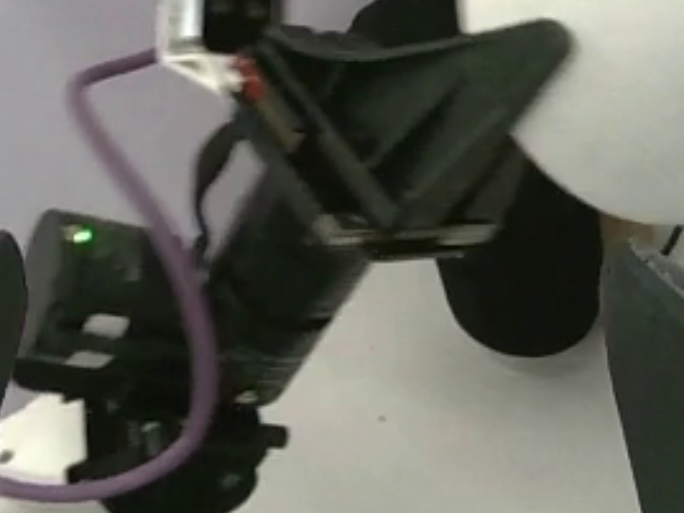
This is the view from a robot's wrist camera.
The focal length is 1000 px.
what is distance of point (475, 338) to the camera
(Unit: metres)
~0.721 m

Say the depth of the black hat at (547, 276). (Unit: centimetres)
~64.7 cm

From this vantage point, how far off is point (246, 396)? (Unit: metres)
~0.417 m

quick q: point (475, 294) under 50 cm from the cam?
No

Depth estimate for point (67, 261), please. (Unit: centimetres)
~35.7 cm

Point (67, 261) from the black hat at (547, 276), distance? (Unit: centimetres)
~36.9 cm

